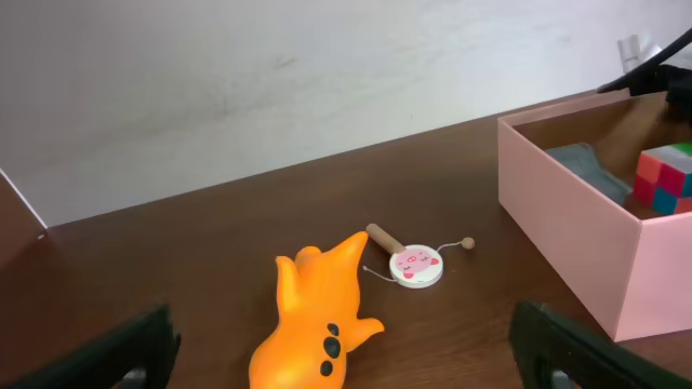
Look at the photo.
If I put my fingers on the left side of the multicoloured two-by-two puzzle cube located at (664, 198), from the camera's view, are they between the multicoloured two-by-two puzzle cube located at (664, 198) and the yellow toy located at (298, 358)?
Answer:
Yes
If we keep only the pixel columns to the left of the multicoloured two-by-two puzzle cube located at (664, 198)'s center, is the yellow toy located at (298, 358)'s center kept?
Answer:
Yes
